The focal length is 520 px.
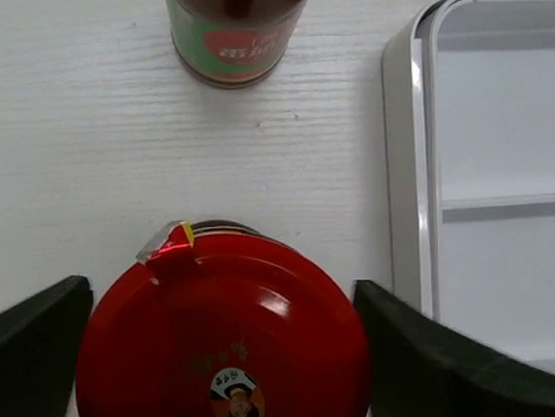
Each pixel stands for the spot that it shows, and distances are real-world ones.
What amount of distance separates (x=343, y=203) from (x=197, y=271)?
0.152 m

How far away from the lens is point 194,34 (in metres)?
0.185

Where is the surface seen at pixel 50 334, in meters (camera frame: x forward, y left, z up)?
(0.120, 0.055, -0.030)

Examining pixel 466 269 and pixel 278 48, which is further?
pixel 466 269

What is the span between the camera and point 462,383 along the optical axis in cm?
7.7

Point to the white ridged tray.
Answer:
(405, 148)

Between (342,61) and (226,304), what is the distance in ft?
0.573

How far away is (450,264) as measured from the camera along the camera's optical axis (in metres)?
0.250

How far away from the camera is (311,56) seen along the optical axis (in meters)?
0.251

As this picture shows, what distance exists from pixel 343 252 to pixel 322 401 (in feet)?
0.468

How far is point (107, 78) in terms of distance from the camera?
0.781 feet

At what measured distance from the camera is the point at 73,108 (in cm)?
23.6

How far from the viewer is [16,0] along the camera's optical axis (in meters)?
0.233

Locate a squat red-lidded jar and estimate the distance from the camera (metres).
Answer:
[223, 385], 0.110 metres

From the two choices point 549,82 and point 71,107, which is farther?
point 549,82

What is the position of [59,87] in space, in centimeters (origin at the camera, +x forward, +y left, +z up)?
(23.5, 10.1, 5.6)

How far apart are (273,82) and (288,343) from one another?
163 millimetres

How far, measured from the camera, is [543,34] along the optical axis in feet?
0.828
